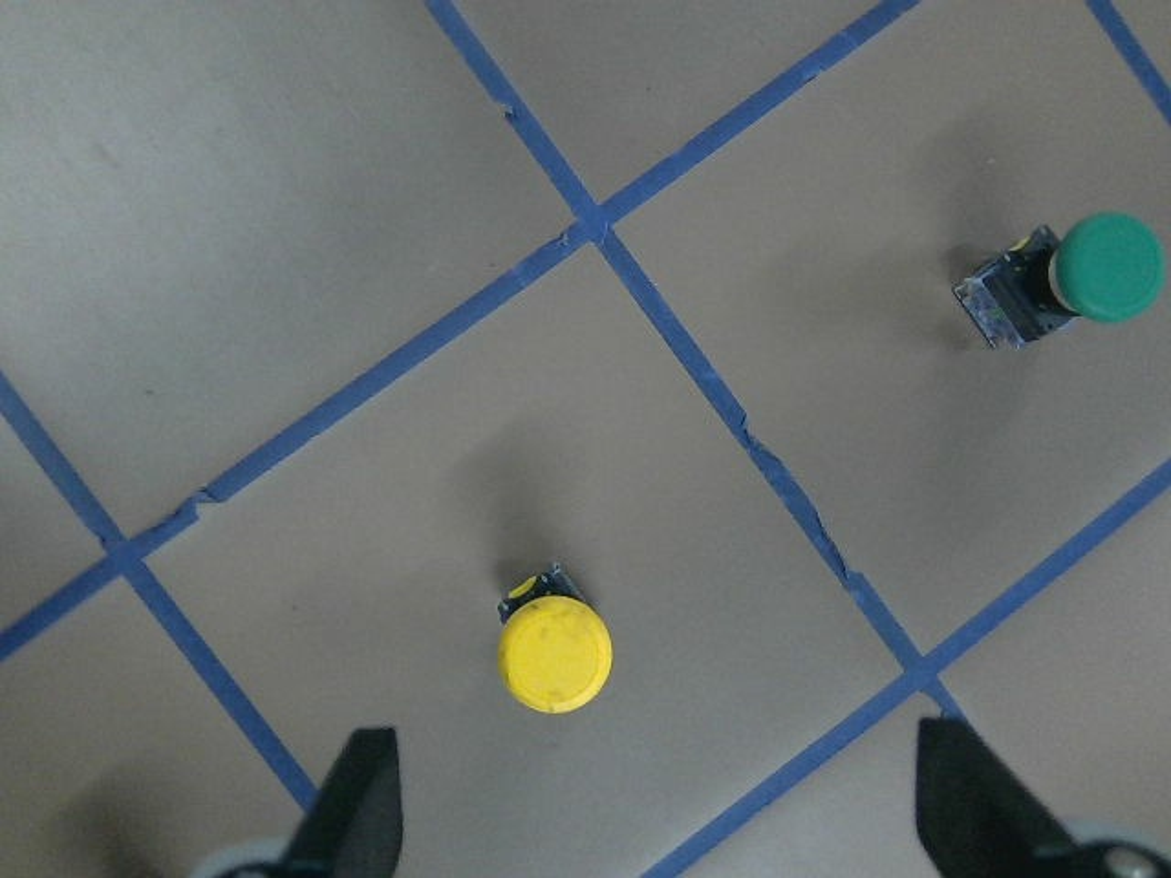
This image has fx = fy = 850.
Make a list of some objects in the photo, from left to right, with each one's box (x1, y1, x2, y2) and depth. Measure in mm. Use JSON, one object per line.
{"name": "blue tape", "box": [0, 371, 123, 547], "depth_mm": 349}
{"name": "blue tape", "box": [0, 558, 119, 662], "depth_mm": 349}
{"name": "blue tape", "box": [123, 562, 317, 810], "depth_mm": 352}
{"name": "blue tape", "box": [128, 492, 207, 560], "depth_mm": 351}
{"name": "yellow round cap", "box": [498, 596, 613, 713], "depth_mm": 282}
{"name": "blue tape", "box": [920, 679, 972, 724], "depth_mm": 368}
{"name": "green round cap", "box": [1054, 212, 1166, 322], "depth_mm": 293}

